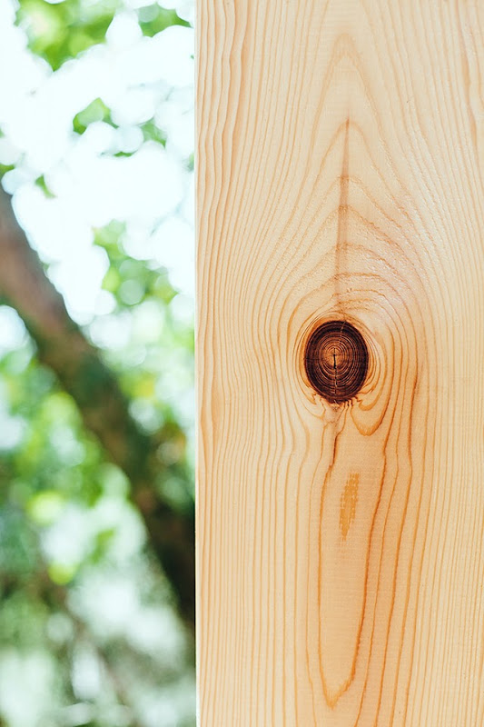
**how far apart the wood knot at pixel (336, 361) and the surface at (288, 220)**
I get 5 cm.

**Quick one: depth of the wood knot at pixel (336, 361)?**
It's 36 cm away.

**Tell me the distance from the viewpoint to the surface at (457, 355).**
I'd estimate 36 cm.

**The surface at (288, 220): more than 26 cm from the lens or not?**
Yes.

